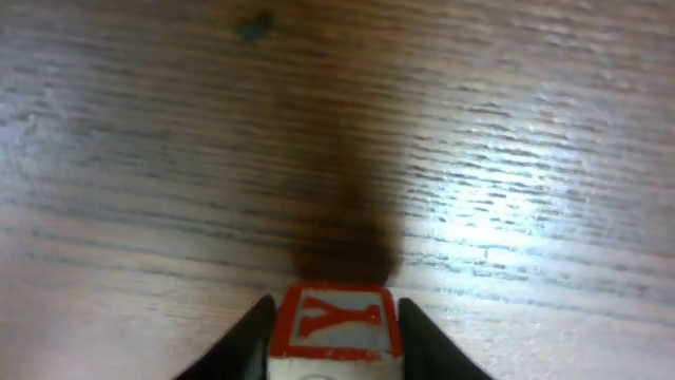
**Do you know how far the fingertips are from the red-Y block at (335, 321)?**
21 mm

